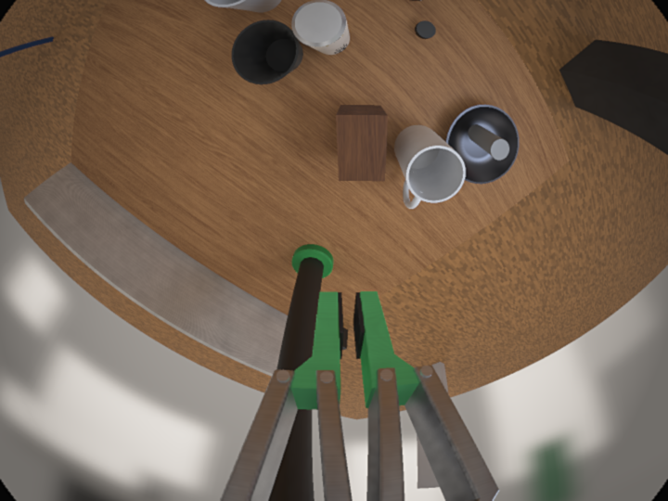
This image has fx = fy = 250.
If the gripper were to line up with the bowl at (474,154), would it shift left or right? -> Right, judging by the image.
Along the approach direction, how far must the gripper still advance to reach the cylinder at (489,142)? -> Approximately 8.6 inches.
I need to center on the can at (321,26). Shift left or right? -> left
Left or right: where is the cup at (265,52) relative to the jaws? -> Pretty sure it's left.
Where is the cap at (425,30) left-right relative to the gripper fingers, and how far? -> Maybe 4.8 inches to the right.
